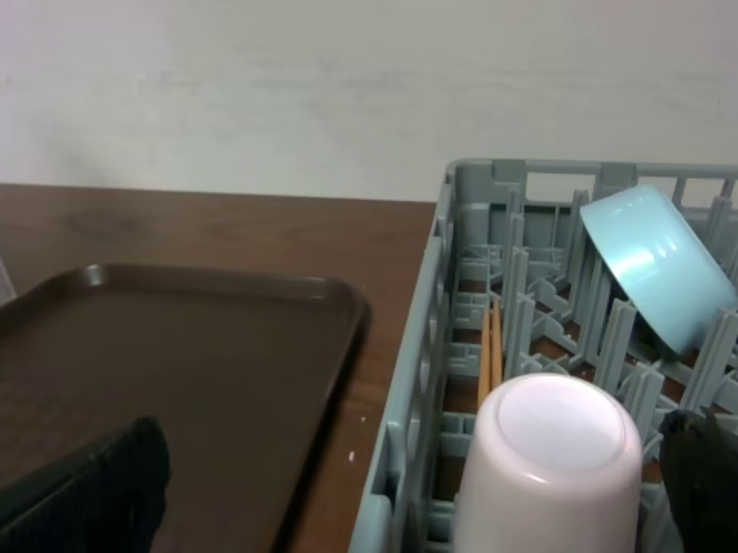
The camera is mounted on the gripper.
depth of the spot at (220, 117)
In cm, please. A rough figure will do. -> 63 cm
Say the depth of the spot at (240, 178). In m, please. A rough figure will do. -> 0.67 m
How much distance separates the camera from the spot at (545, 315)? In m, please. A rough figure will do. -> 0.37 m
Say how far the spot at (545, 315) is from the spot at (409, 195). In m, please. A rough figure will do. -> 0.30 m
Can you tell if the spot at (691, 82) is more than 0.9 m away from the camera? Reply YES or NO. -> NO
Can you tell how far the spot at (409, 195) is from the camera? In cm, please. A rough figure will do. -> 63 cm
